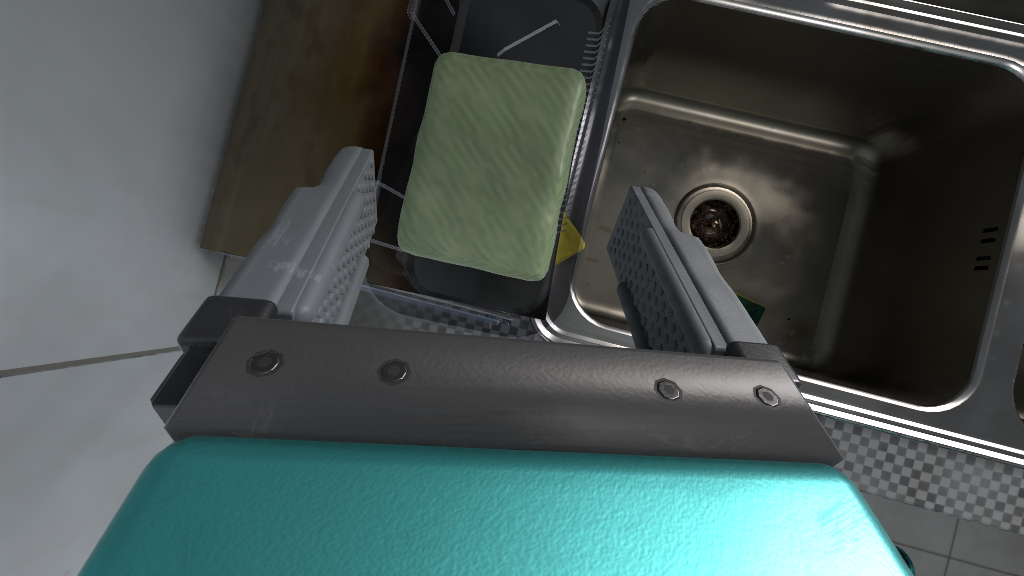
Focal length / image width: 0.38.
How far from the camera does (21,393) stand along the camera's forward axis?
19.2cm

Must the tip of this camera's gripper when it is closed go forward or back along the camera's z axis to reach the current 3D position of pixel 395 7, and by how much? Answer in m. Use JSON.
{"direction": "forward", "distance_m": 0.114}

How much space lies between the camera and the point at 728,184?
1.937 feet

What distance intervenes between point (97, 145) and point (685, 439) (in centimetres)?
27.5

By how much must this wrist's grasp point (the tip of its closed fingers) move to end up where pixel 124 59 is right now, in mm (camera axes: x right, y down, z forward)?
(-182, -79, 49)

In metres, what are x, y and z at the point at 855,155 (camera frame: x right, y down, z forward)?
(0.481, -0.185, 0.583)

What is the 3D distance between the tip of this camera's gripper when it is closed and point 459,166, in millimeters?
86

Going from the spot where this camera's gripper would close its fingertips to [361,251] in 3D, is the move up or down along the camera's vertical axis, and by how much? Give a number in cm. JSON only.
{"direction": "down", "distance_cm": 1.9}

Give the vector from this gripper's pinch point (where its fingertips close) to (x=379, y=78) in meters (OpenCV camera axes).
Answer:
(-0.080, -0.102, 0.113)

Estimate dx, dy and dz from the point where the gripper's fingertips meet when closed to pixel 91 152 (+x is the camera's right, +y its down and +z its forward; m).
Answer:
(-0.194, -0.033, 0.045)

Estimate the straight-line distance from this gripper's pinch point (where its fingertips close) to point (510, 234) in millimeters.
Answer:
71

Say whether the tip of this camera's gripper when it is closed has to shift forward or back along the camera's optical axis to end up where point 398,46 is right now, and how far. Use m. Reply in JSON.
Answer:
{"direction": "forward", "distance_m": 0.113}

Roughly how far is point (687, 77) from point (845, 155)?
0.856 feet

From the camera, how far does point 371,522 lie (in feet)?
0.149

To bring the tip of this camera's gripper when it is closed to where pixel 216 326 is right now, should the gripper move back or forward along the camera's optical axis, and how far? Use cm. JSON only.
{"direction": "back", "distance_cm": 7.9}

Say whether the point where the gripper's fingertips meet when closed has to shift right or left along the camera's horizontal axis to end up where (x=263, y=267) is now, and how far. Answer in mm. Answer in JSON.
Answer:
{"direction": "left", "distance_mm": 47}

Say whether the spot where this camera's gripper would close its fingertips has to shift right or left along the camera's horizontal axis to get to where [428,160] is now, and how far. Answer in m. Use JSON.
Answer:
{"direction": "left", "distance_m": 0.042}

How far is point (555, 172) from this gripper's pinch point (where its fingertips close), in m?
0.080

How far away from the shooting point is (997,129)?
1.405 ft

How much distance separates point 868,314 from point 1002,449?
0.603 ft
